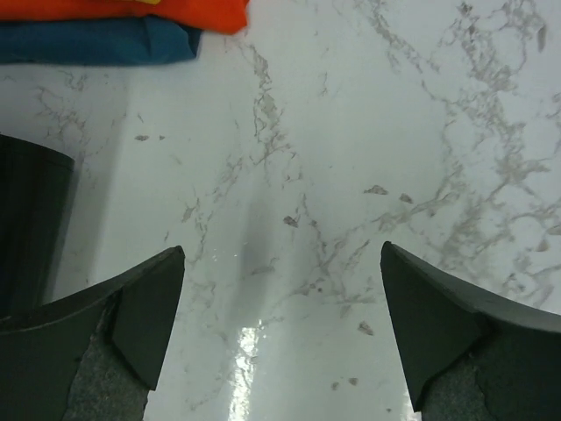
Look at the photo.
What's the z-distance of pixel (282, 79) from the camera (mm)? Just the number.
251

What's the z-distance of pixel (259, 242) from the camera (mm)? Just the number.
235

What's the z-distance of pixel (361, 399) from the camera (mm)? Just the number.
215

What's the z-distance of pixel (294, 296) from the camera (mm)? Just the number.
227

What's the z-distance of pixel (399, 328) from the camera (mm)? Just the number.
128

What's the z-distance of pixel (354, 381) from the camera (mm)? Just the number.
217

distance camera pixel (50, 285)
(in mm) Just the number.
241

